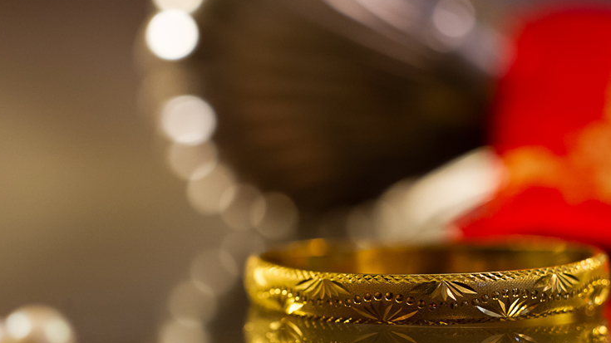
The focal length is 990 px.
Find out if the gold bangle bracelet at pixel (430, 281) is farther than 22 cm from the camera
no
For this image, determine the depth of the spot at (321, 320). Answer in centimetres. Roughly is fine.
About 18 cm from the camera.
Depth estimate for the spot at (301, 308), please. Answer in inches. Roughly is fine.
Looks like 7 in.
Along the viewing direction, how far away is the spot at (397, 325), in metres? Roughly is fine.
0.18 m or so.
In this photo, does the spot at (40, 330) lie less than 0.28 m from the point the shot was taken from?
yes
